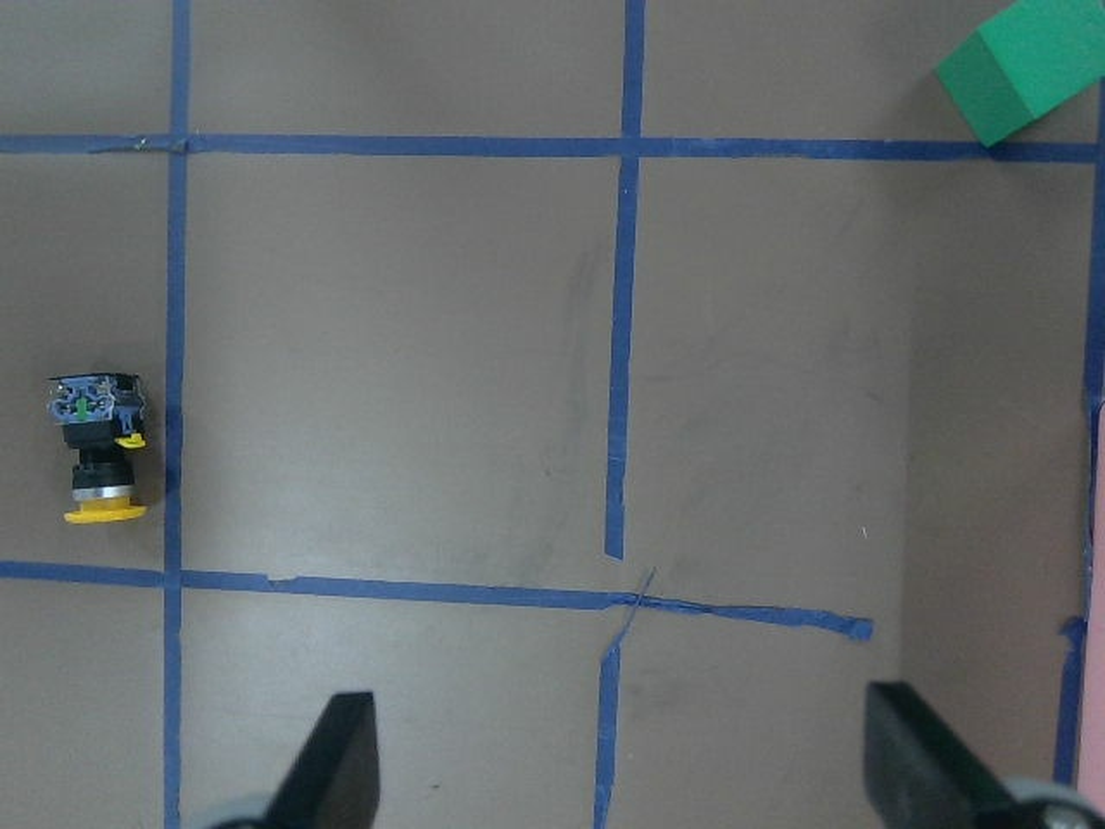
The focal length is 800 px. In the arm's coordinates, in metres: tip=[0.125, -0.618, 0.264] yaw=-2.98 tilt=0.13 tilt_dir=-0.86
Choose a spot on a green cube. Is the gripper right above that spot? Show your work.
Green cube: pixel (1033, 56)
Spot straight below the gripper: (618, 530)
Error right in the image ≈ 0.183 m
Error up in the image ≈ 0.210 m
Image right, in the arm's axes = (cos(yaw), sin(yaw)) = (cos(-2.98), sin(-2.98)) = (-0.987, -0.161)
Image up, in the arm's axes = (-sin(yaw), cos(yaw)) = (0.161, -0.987)
Move = error right × image right + error up × image up = 0.183 × (-0.987, -0.161) + 0.210 × (0.161, -0.987) = (-0.147, -0.237) m
Goal = tip + move = (0.125, -0.618) + (-0.147, -0.237) = (-0.022, -0.855) m
Distance to move = √((-0.147)² + (-0.237)²) = 0.279 m
Lined up (within 0.02 m)? 0.279 ≥ 0.02, so no
